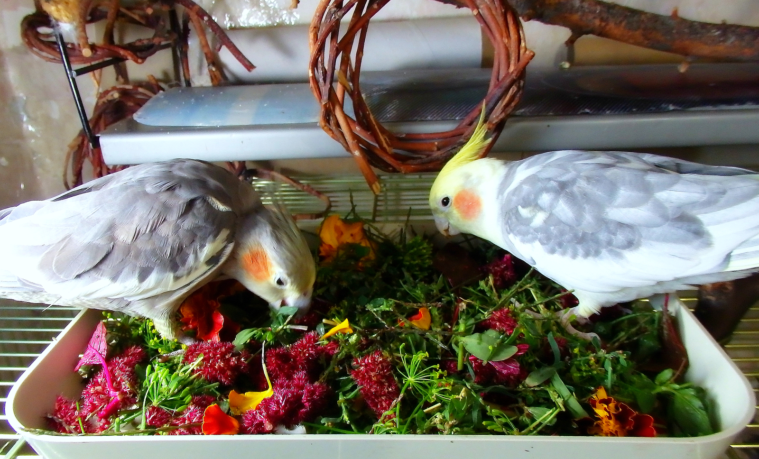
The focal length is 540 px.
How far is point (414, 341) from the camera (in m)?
0.29
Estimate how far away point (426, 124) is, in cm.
33.1
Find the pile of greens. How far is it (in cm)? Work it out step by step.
Pixel: (415, 357)
Edge pixels: (92, 366), (684, 357)
Span in pixels = sqrt((684 - 92)^2 + (366 - 357)^2) = 592 px
Real span ≈ 31.0 cm
Distance from the camera = focal length * real span / span in pixels = 540 * 31.0 / 592 = 28.3 cm
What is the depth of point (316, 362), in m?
0.29
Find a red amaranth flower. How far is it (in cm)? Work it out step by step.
Pixel: (291, 386)
Edge pixels: (262, 432), (318, 335)
Span in pixels = sqrt((318 - 262)^2 + (432 - 335)^2) = 112 px
Real span ≈ 5.5 cm
Distance from the camera = focal length * real span / span in pixels = 540 * 5.5 / 112 = 26.5 cm
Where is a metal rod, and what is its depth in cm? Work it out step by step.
Pixel: (74, 88)
Edge pixels: (53, 21), (94, 147)
Span in pixels = sqrt((94 - 53)^2 + (147 - 21)^2) = 133 px
Real span ≈ 9.1 cm
Distance from the camera = focal length * real span / span in pixels = 540 * 9.1 / 133 = 36.9 cm
